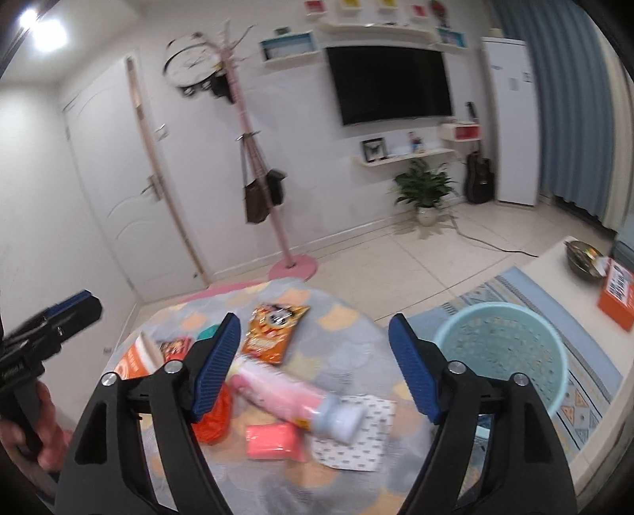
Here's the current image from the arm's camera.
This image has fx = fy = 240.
> Which one is closer up, pixel <130, 122> or pixel <509, 242>?
Pixel <130, 122>.
> distance pixel <179, 392> and pixel <216, 425>
0.223 meters.
> Does pixel <216, 425> or pixel <179, 392> sit farther from the camera?
Pixel <216, 425>.
> Say how far pixel <399, 267> is from pixel <130, 122>.
2.136 meters.
> Compute the depth of pixel <399, 267> in camera coordinates.
1.532 meters.
> From the camera, how far is pixel <459, 249>?
1.524 meters.
> Estimate depth: pixel <375, 412>.
0.212 meters.
